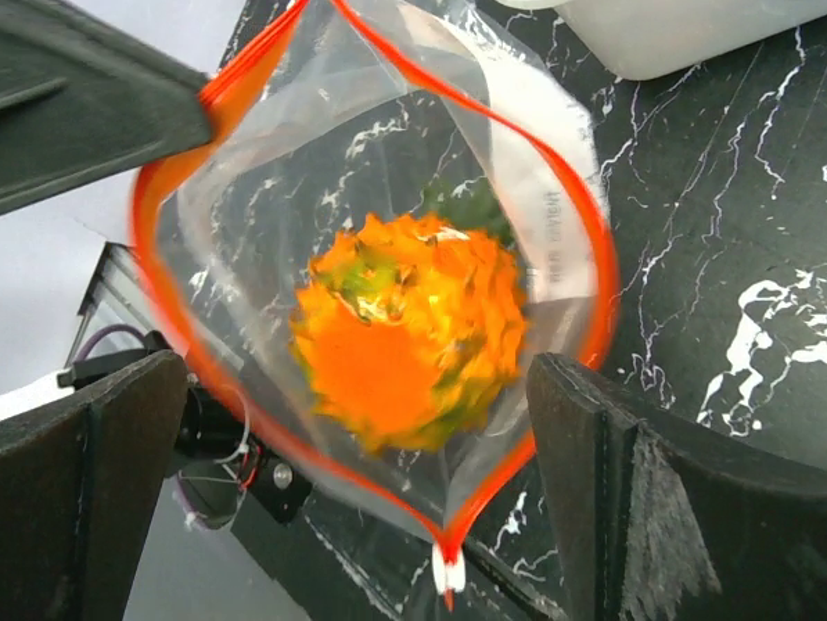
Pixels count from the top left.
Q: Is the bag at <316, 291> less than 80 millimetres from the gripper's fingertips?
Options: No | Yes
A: Yes
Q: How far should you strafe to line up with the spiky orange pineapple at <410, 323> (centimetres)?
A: right 1.7 centimetres
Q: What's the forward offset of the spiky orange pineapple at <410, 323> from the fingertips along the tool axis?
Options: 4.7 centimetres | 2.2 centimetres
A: 4.7 centimetres
